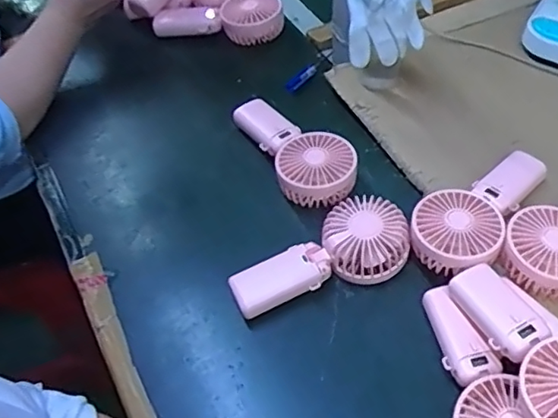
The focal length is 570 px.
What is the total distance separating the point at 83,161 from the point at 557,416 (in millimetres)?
568

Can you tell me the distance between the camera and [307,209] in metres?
0.62

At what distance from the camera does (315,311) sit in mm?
551

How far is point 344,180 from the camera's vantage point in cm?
60.1

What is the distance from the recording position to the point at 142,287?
0.59m

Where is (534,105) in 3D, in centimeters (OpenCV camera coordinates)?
(33.2, -13.5, 70.4)

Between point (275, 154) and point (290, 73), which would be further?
point (290, 73)

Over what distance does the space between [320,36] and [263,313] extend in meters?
0.43

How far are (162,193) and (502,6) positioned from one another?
0.56 metres

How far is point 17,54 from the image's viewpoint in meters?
0.74

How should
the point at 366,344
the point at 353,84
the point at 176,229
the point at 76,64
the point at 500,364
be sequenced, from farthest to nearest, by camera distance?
the point at 76,64 > the point at 353,84 > the point at 176,229 > the point at 366,344 > the point at 500,364

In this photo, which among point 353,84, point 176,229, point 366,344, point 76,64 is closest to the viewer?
point 366,344

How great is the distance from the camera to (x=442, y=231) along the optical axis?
1.738 ft

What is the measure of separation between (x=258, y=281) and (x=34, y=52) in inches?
17.23

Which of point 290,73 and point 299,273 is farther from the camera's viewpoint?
point 290,73

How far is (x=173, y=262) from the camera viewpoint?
60.6cm

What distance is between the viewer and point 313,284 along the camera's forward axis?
1.807ft

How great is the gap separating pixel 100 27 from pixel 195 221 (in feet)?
1.13

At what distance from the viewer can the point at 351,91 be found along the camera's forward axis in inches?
27.87

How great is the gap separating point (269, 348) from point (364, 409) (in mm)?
103

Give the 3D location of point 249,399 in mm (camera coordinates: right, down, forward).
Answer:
(-25, 166, 507)

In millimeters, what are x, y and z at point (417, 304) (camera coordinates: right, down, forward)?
(133, 92, 535)

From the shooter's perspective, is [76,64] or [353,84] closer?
[353,84]
